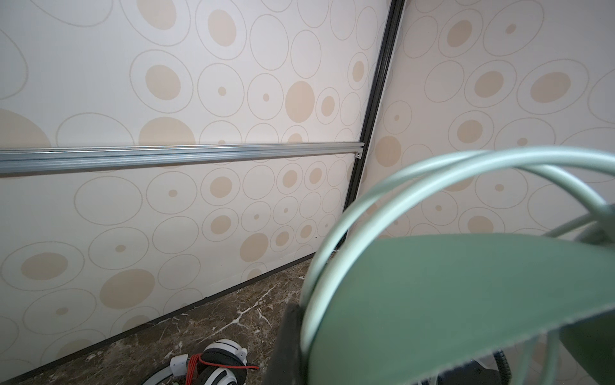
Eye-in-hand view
Tell me the distance from the viewpoint to the spot at pixel (394, 103). A rough figure will do. 75 cm
how far away is the spot at pixel (207, 22) from the spot at pixel (69, 55)
A rough figure will do. 23 cm
What is the depth value of the spot at pixel (385, 112)? A rough figure will do. 78 cm
Guess how far the spot at pixel (207, 22) is from the lens. A rough figure will do. 42 cm
Depth to the spot at pixel (382, 67), please. A rough figure will do. 74 cm
Which is the more faraway one, the spot at pixel (69, 55) or the spot at pixel (306, 126)? the spot at pixel (306, 126)
The spot at pixel (194, 15) is how far from the camera? A rough figure will do. 41 cm
